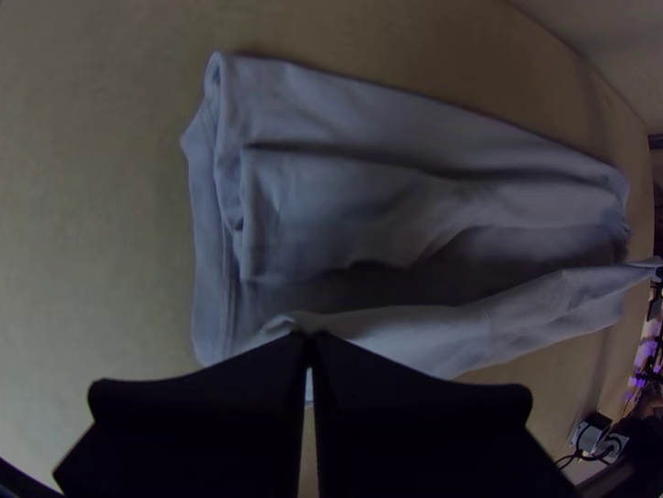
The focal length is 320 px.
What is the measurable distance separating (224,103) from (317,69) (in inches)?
3.21

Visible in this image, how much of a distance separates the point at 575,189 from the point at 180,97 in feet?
1.341

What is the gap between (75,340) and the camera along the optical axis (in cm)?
17.7

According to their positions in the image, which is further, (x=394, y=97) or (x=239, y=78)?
(x=394, y=97)

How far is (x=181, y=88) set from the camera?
192 millimetres

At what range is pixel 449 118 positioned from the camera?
0.821 feet

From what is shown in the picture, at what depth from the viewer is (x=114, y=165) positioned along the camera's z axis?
18.2 centimetres

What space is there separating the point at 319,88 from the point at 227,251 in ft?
0.439

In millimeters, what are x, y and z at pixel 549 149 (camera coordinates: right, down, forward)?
(249, -112, 287)

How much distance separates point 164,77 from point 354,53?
0.152 metres

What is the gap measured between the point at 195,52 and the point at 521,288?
1.098 feet

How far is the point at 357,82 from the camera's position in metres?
0.225

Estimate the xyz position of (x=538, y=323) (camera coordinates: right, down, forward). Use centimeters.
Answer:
(20.8, 7.3, 26.4)

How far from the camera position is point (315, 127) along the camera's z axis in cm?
21.5

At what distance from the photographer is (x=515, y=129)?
277mm

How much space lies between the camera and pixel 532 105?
11.66 inches

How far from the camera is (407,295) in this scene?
9.35 inches

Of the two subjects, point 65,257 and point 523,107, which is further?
point 523,107

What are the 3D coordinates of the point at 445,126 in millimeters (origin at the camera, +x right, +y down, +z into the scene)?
(99, -105, 248)

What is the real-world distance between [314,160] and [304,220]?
4.2cm

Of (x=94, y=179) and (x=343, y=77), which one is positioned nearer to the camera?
(x=94, y=179)
